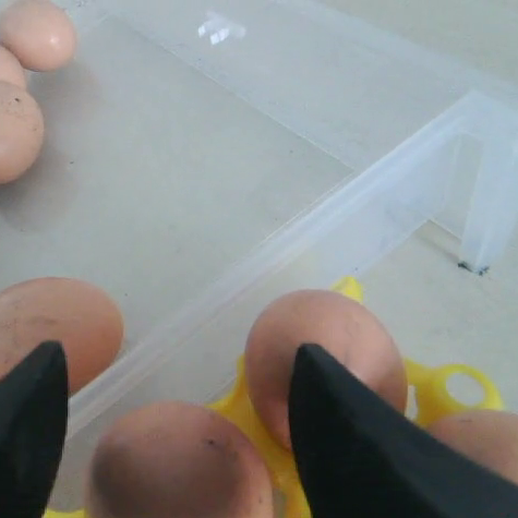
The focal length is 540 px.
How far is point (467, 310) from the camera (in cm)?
20.2
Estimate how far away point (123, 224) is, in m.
0.264
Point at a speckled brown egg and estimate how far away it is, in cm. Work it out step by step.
Location: (172, 460)
Endpoints: (91, 461), (262, 461)
Apparent size = 262 - 91 = 171 px
True size ~ 3.8 cm
Distance from the camera = focal length * true size / apparent size = 540 * 3.8 / 171 = 12.0 cm
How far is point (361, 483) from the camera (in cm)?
8.0
